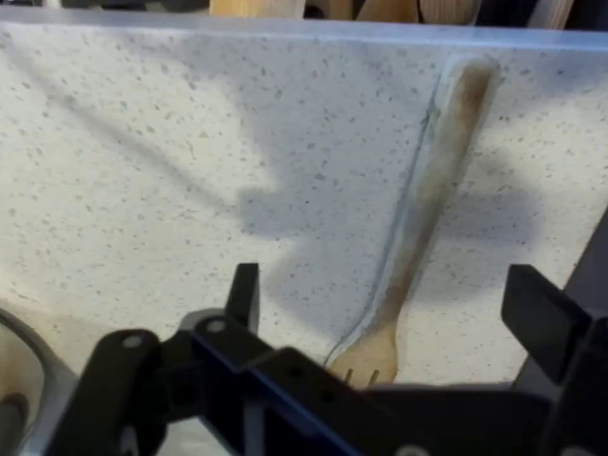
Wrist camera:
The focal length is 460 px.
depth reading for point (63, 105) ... 22.4 centimeters
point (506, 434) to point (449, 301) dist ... 24.8 centimeters
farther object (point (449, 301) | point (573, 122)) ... point (449, 301)
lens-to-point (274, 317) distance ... 32.1 centimeters
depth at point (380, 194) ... 26.8 centimeters
